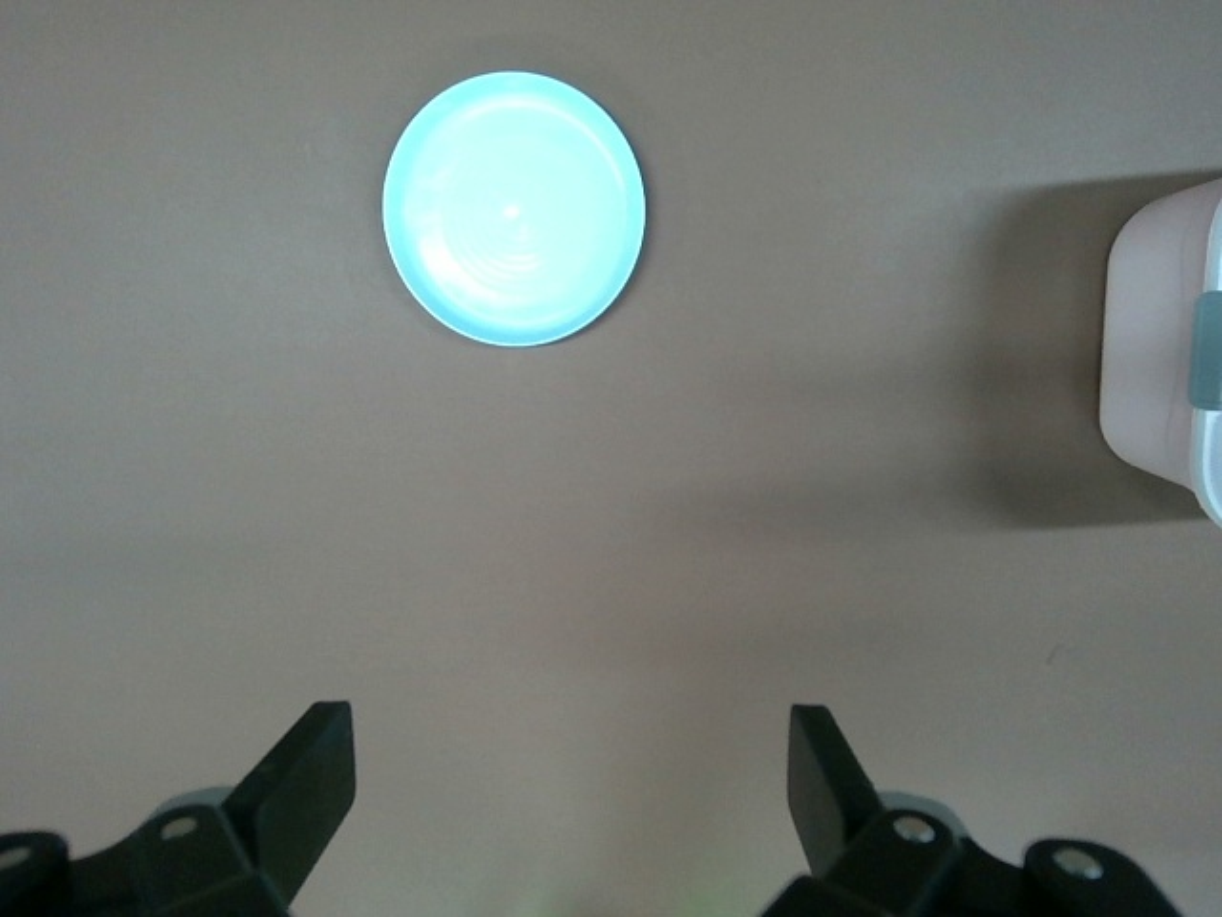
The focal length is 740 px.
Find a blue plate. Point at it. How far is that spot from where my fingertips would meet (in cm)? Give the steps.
Where the fingertips would meet: at (570, 746), depth ≈ 16.4 cm
Blue plate: at (516, 190), depth ≈ 53.0 cm
Forward = object depth − fingertip depth = 53.0 − 16.4 = 36.6 cm
Right of the fingertips ≈ -6.2 cm
Down from the fingertips ≈ -26.1 cm
Distance = √(forward² + right² + down²) = √(36.6² + (-6.2)² + (-26.1)²) = 45.4 cm
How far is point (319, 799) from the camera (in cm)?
13.6
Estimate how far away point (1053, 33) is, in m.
0.51
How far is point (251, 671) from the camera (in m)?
0.61
